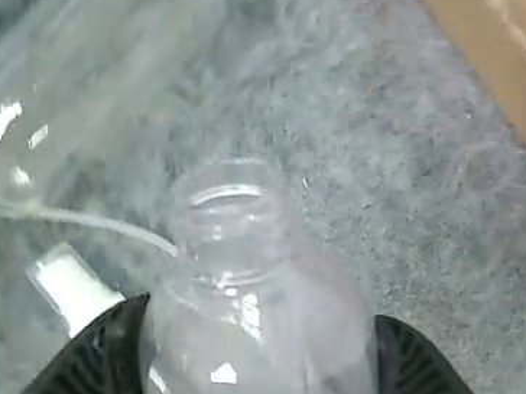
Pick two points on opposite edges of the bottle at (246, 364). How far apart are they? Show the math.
Actual size ≈ 4.2 cm
Opposite edges: (145, 364), (374, 364)
Size in pixels = 374 − 145 = 229 px
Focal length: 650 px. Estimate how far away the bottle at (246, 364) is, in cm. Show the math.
Distance from the camera = focal length × actual size ÷ size in pixels = 650 × 4.2 ÷ 229 = 11.9 cm
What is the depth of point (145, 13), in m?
0.229
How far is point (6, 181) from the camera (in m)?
0.233
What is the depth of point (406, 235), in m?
0.243
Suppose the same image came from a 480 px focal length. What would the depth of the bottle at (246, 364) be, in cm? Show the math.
Distance from the camera = focal length × actual size ÷ size in pixels = 480 × 4.2 ÷ 229 = 8.8 cm
